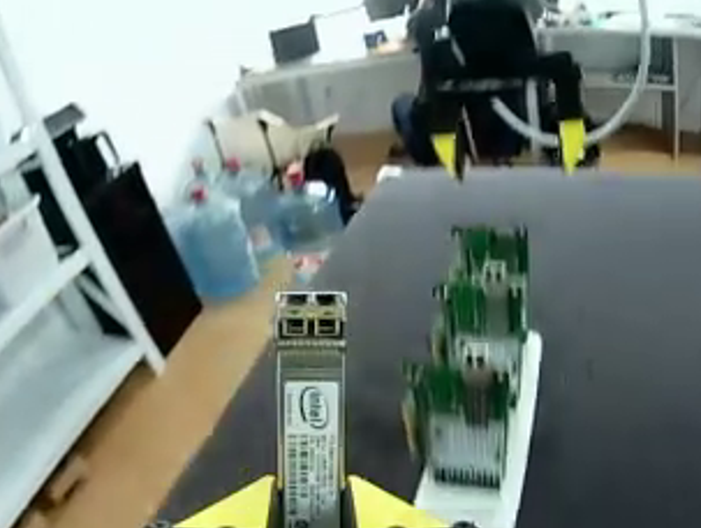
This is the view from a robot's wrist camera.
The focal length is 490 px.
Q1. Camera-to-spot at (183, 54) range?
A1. It's about 243 centimeters away.

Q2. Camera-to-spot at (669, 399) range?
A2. It's about 36 centimeters away.

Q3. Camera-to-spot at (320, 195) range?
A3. It's about 182 centimeters away.

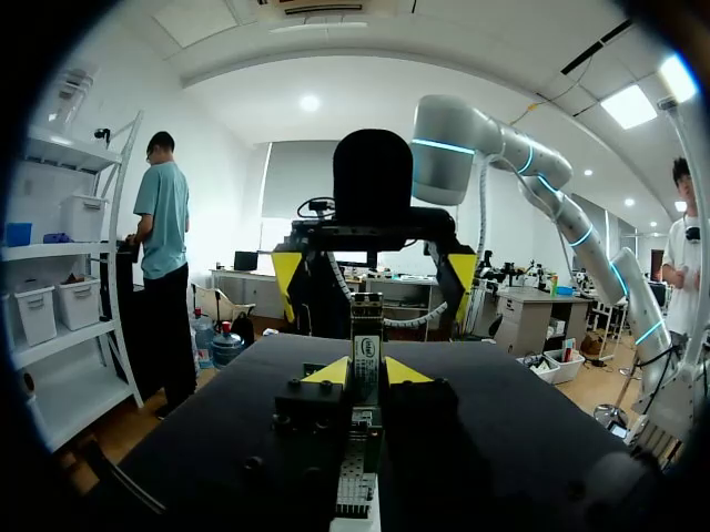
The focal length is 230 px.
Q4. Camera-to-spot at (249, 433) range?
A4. It's about 23 centimeters away.

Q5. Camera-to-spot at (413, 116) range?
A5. It's about 212 centimeters away.

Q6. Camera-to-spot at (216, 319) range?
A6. It's about 168 centimeters away.

